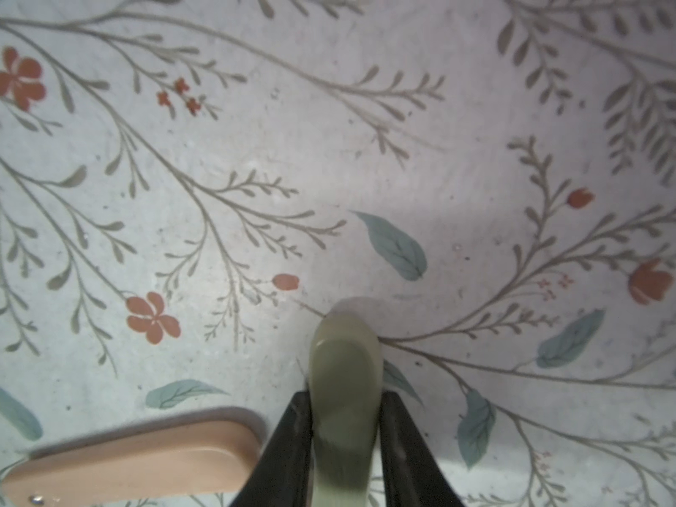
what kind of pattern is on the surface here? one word floral
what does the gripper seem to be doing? it seems to be grasping or handling a pale green object with a rounded end.
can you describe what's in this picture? a dark two-fingered gripper is at the bottom, with a smooth, rounded pale green object between its fingers. a peach-colored handle-like object lies at the lower left. everything is on a light surface printed with thin branches, leaves and small reddish flowers.
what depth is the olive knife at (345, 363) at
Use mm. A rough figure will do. 84
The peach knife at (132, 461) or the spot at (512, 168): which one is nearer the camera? spot at (512, 168)
